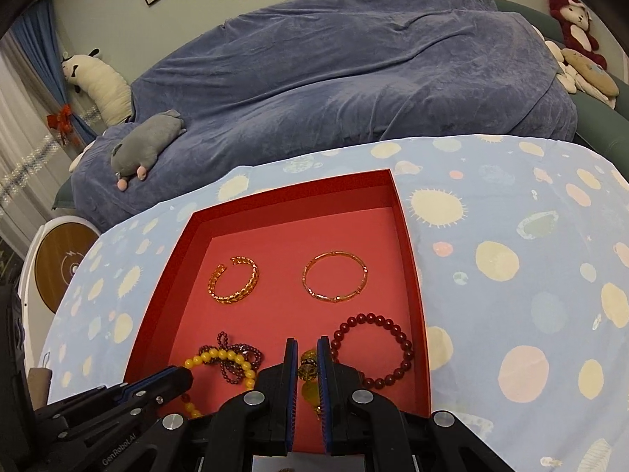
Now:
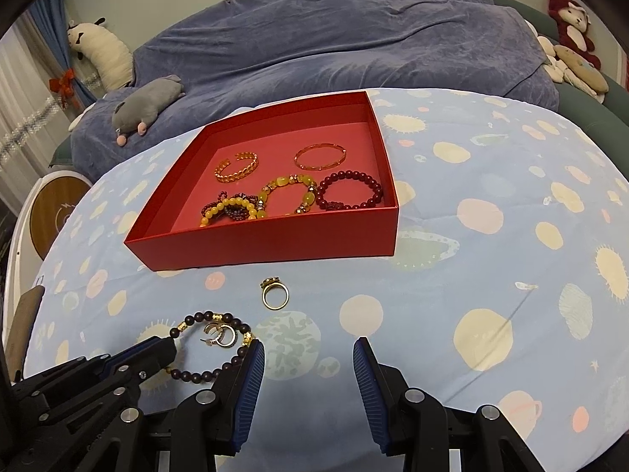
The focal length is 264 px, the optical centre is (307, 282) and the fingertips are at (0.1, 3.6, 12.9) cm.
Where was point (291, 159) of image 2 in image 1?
[299, 277]
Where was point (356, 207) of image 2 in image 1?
[380, 382]
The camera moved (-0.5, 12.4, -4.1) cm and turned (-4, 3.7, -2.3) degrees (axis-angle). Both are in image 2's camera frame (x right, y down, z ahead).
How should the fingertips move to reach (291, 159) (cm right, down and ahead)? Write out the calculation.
Match in image 1: (299, 277)
Lens distortion: too large to triangulate
Depth by eye ≈ 29.6 cm
Right of the camera ≈ -2.0 cm
Down from the camera ≈ -14.9 cm
Offset = (right, down, depth) - fingertips = (-2.0, -14.9, 29.6) - (0.1, 3.6, 12.9) = (-2.1, -18.5, 16.7) cm
Between the fingers? no
